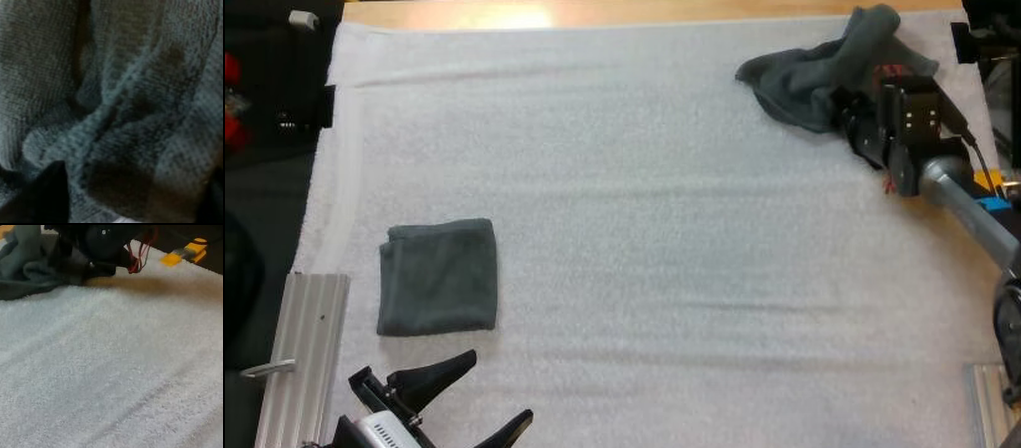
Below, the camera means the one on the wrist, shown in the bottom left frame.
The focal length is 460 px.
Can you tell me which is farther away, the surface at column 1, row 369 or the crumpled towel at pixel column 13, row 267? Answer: The crumpled towel at pixel column 13, row 267.
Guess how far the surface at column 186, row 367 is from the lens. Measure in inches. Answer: 21.8 in.
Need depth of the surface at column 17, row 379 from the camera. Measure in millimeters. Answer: 518 mm.
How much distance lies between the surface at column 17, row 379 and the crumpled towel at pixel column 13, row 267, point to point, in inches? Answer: 10.0 in.
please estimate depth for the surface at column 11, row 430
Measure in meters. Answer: 0.465 m.
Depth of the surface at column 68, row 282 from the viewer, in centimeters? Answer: 68.7 cm.
